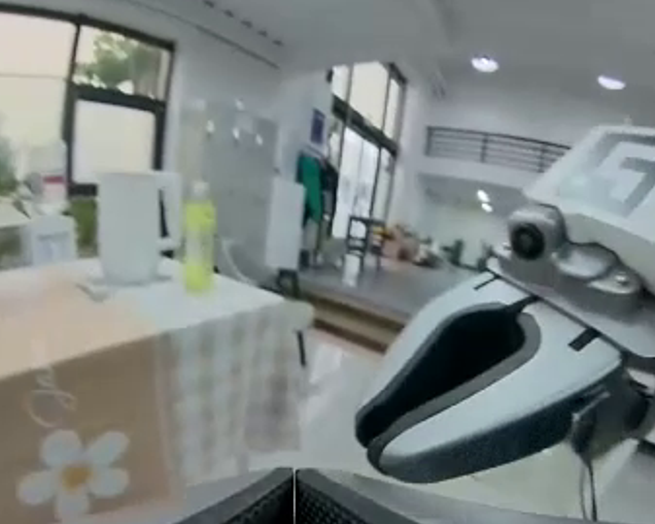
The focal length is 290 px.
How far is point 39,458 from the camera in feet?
0.694

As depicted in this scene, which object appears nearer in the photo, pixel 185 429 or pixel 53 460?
pixel 53 460

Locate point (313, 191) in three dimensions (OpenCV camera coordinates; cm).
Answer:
(-15.6, -87.0, 364.6)

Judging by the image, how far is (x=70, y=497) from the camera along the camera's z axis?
0.238 meters

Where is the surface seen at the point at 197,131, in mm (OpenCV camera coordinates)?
(-1040, -1132, 2290)

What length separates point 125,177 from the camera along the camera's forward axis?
0.540m

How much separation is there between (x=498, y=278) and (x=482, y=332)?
0.036 m

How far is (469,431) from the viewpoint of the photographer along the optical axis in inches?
3.40

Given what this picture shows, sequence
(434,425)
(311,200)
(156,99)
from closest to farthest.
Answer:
(434,425) < (156,99) < (311,200)

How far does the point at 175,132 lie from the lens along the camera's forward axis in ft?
8.266

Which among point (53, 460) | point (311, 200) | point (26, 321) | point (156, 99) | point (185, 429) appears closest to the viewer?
point (53, 460)

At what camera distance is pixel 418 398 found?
5.51 inches

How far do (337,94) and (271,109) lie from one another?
1303 millimetres

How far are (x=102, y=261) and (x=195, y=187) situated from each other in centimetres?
27.7

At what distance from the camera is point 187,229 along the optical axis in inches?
22.03

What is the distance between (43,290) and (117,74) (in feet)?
8.909

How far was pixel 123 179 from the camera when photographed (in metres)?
0.539

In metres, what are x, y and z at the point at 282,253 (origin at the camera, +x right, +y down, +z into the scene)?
(-0.482, -0.103, 3.217)

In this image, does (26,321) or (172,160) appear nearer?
(26,321)

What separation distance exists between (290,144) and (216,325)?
132.47 inches

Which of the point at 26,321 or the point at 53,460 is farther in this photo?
the point at 26,321

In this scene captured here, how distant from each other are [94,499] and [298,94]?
409.4 centimetres

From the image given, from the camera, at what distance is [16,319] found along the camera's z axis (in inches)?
11.91
